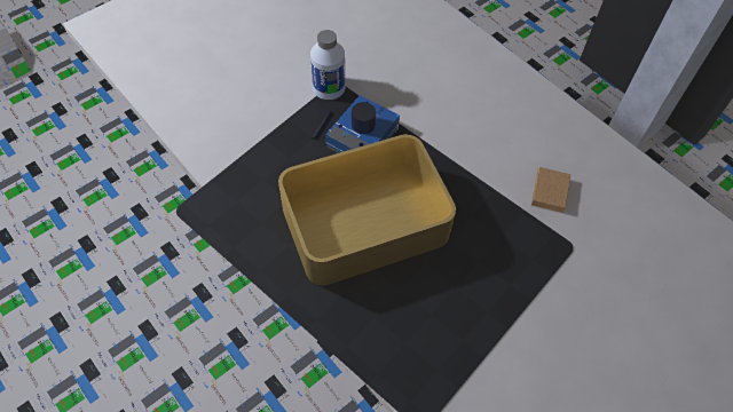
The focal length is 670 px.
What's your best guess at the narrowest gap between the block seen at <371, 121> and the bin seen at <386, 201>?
0.3 inches
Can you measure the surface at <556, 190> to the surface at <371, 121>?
11.7 inches
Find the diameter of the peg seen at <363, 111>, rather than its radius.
1.5 inches
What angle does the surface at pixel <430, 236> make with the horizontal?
90 deg
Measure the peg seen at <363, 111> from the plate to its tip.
1.2 inches
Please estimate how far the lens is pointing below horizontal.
58 deg
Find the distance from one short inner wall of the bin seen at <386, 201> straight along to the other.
8.2 inches
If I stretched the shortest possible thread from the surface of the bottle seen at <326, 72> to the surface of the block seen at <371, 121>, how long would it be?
1.6 inches
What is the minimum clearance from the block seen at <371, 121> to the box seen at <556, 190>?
9.1 inches
